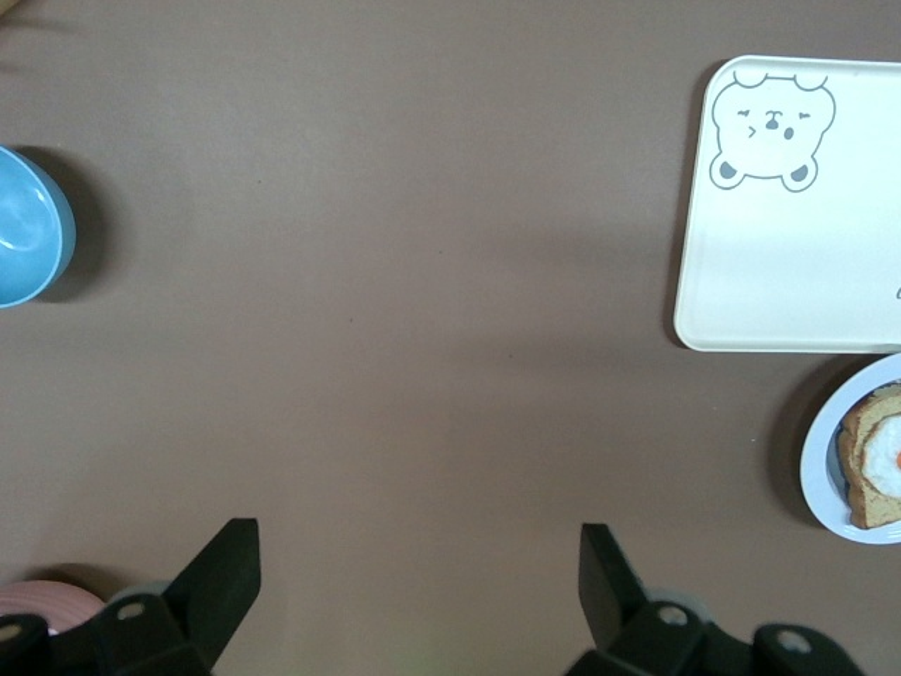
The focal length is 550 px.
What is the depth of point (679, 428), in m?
0.568
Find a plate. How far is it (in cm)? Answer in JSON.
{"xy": [824, 485], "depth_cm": 56.7}
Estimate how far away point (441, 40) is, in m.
0.460
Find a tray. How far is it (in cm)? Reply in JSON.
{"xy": [793, 252], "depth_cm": 52.4}
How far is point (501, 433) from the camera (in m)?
0.557
